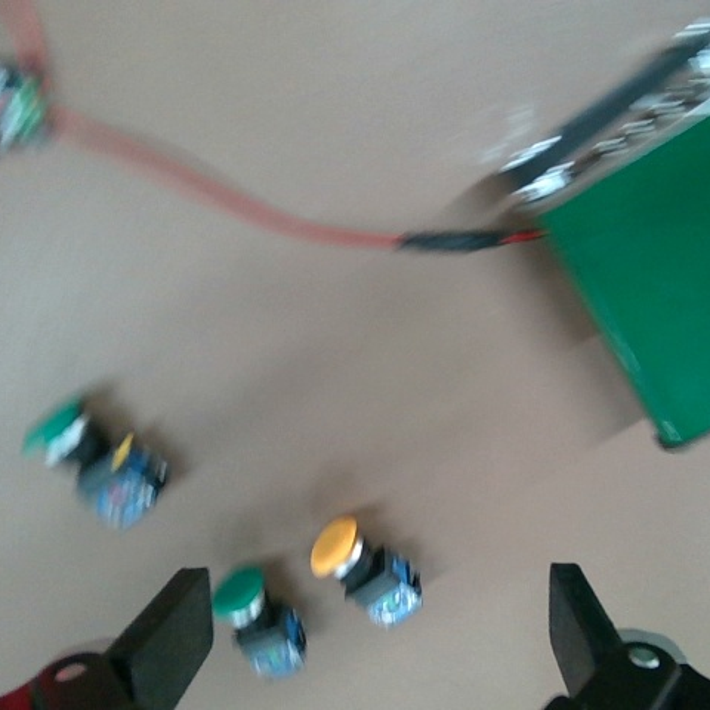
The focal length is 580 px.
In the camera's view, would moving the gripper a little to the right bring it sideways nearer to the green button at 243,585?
no
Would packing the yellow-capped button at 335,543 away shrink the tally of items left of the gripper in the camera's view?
yes
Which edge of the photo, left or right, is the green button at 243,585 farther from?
right
